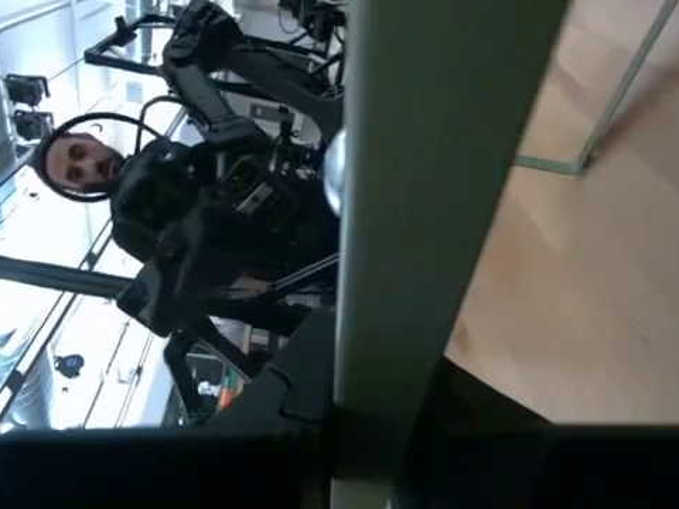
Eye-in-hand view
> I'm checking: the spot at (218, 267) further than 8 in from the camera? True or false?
True
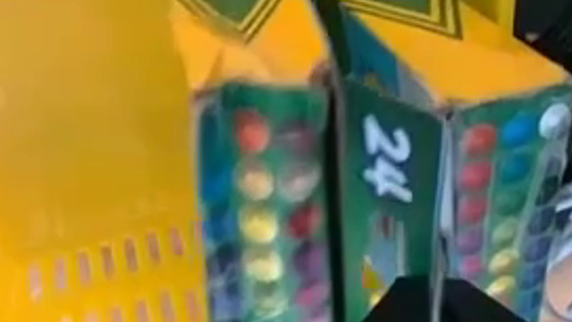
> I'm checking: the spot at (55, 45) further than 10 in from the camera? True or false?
False
